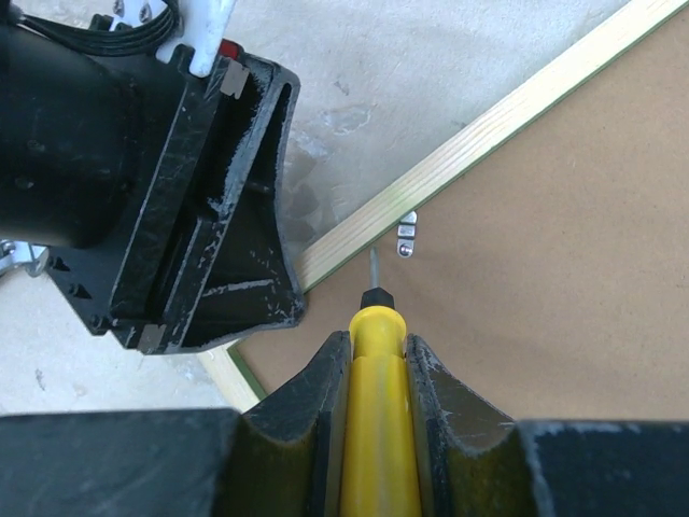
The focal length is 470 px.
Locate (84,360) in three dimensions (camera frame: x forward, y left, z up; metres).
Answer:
(0.275, 0.145, -0.057)

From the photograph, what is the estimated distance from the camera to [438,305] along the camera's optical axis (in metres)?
0.219

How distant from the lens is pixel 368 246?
0.743 feet

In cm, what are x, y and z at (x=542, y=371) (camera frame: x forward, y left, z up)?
(20.9, -9.2, -5.2)

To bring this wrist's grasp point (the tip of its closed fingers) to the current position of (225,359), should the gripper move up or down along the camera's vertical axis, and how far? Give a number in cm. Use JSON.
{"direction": "down", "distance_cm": 2.1}

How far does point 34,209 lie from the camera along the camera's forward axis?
0.125m

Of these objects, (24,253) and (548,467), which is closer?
(548,467)

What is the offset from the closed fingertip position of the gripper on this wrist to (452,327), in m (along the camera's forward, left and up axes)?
(0.071, -0.040, -0.005)

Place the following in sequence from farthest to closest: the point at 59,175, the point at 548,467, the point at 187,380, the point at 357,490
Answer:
1. the point at 187,380
2. the point at 59,175
3. the point at 357,490
4. the point at 548,467

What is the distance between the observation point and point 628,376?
0.201 metres

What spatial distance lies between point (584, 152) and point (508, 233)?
51 millimetres

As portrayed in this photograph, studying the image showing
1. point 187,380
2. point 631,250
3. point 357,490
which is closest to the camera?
point 357,490

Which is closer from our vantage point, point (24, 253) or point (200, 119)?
point (200, 119)

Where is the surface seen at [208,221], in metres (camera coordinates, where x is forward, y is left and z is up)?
(0.145, 0.041, 0.011)

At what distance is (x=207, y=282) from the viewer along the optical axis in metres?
0.171

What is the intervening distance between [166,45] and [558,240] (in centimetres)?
17.2

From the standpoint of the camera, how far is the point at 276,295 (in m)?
0.205

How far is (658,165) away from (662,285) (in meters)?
0.055

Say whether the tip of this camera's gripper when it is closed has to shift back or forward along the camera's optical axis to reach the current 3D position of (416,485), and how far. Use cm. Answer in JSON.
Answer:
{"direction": "back", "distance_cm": 5.5}

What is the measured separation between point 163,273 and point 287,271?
62 millimetres

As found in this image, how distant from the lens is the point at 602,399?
20.3 cm

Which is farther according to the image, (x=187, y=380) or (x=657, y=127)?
(x=187, y=380)

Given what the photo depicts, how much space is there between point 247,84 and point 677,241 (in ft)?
0.630

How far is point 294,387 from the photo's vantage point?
0.098 metres

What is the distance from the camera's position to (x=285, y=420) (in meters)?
0.079

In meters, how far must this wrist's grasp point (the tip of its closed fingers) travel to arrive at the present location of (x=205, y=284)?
0.061
